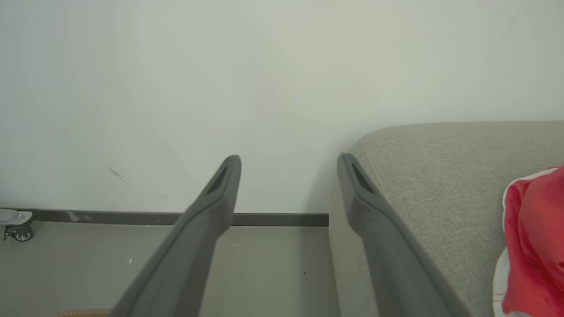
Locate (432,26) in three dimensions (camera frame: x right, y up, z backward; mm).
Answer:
(233, 204, -366)

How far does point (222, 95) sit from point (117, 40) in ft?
0.646

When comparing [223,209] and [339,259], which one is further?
[339,259]

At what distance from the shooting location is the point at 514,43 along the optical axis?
1.224ft

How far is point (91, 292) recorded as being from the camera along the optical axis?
1.705ft

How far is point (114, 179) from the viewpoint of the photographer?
586 mm

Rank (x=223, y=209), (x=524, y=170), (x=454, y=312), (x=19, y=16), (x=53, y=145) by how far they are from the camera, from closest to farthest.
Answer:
1. (x=454, y=312)
2. (x=223, y=209)
3. (x=524, y=170)
4. (x=19, y=16)
5. (x=53, y=145)

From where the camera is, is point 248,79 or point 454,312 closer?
point 454,312

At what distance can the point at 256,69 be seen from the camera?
0.417 metres

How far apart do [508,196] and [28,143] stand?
0.855 m

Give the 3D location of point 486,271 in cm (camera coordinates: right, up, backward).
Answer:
(15.7, -8.7, -18.4)

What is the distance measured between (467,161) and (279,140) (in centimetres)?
31.6

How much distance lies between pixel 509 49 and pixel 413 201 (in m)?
0.341

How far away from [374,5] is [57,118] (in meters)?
0.641

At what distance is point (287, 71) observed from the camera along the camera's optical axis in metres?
0.417

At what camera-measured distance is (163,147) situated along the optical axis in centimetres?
52.5

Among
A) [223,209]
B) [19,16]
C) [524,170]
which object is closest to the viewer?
[223,209]

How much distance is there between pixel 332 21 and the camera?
36.8 cm

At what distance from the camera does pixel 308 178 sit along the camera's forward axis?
1.855 ft

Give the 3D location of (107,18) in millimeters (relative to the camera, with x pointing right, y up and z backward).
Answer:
(-284, 228, -373)

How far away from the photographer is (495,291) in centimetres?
16.8

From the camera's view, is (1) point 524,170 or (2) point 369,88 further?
(2) point 369,88

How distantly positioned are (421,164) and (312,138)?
23.3 cm
